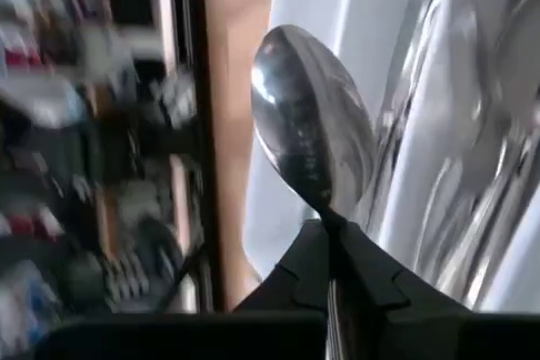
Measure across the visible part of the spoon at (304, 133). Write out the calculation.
Real size ≈ 3.2 cm
Edge pixels: (266, 153), (362, 105)
Size in the image = √((362 − 266)² + (153 − 105)²) = 107 px
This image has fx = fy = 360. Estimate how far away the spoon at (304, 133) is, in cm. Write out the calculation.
Depth = focal length × real size ÷ size in the image = 360 × 3.2 ÷ 107 = 10.8 cm
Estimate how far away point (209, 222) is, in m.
0.459
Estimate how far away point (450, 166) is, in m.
0.166
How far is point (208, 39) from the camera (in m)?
0.443
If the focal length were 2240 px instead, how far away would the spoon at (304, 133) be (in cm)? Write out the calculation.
Depth = focal length × real size ÷ size in the image = 2240 × 3.2 ÷ 107 = 67.0 cm
